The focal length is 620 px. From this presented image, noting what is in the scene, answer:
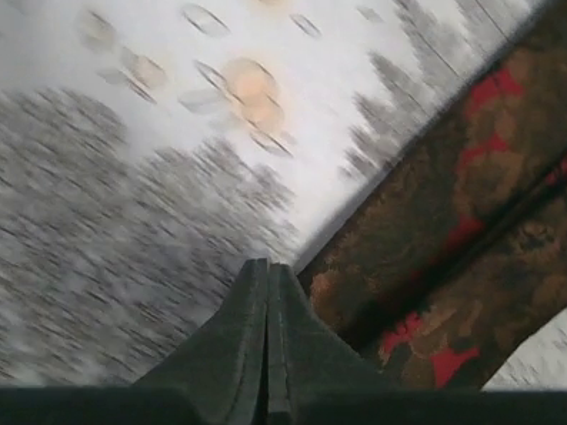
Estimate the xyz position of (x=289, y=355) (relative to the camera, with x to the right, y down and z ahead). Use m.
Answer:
(0.001, 0.021, 0.089)

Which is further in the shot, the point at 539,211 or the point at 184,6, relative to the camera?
the point at 539,211

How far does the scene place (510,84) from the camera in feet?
0.565

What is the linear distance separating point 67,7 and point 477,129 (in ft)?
0.359

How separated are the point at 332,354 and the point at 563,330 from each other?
0.453 ft

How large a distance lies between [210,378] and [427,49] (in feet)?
0.382

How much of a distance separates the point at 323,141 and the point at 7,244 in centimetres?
7.7

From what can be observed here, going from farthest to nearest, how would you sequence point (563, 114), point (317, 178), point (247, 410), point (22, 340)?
point (563, 114), point (317, 178), point (22, 340), point (247, 410)

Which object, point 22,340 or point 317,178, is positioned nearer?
point 22,340

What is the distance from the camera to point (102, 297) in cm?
13.9

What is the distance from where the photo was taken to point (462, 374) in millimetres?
171

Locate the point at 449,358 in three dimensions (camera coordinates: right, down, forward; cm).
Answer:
(4.5, 4.0, 16.8)

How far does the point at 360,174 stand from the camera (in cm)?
16.1

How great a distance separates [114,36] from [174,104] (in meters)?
0.020

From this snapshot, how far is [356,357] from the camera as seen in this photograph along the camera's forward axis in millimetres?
91

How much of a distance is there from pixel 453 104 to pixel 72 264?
0.108 m

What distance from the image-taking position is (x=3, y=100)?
0.125 metres

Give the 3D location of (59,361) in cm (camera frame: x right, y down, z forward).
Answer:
(-5.0, 3.3, 13.7)

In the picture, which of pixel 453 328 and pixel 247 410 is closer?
pixel 247 410

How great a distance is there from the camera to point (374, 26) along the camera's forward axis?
15.7 cm

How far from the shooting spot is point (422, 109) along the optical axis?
16.6 cm

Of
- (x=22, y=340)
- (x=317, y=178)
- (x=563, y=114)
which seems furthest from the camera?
(x=563, y=114)

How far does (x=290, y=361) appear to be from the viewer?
0.088 m
